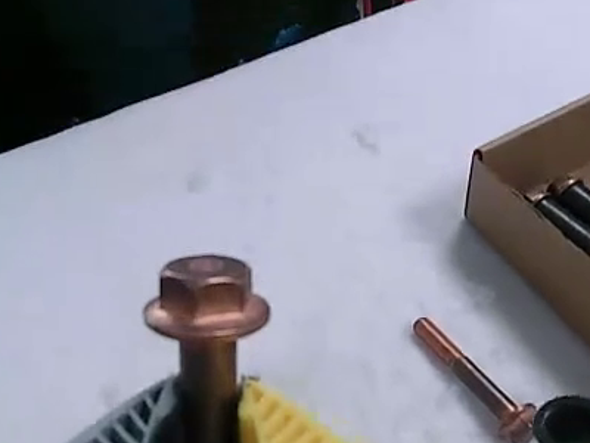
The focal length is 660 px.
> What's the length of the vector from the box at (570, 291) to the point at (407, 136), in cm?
14.8
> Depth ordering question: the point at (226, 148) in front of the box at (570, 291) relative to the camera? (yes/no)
no
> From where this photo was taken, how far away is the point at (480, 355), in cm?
32.3
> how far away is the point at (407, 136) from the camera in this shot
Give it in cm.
42.6
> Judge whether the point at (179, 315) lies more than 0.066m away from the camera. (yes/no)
yes
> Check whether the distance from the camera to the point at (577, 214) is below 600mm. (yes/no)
yes
